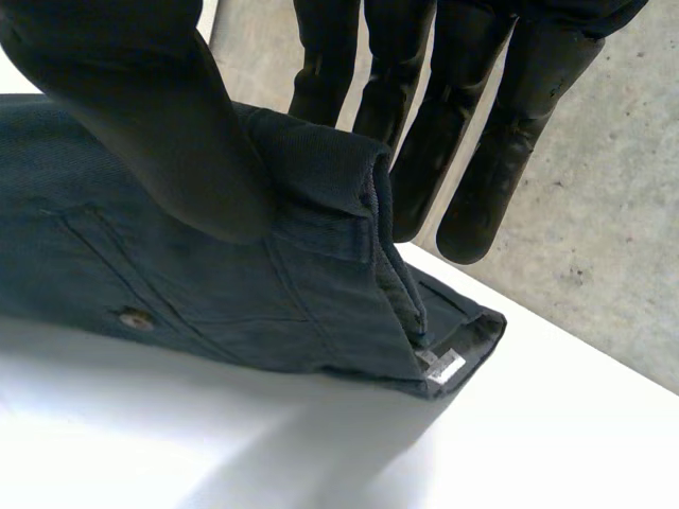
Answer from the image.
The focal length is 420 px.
In this photo, of the surface at x=360, y=80 and the surface at x=518, y=431, the one closer to the camera is the surface at x=518, y=431.
As the crow flies, the surface at x=360, y=80 to the surface at x=617, y=481 is 605 mm.
Straight-line distance, the surface at x=472, y=457 to the surface at x=620, y=151: 416 mm.
From where the picture was taken, the surface at x=616, y=473 is about 324 mm away.
In the real scene, the surface at x=518, y=431 and the surface at x=638, y=417 are separated by 176 mm, point to point.
The range from the camera to the surface at x=620, y=151 is 496 mm.
Relative to the camera, the surface at x=617, y=481 sits at a depth of 317 mm.
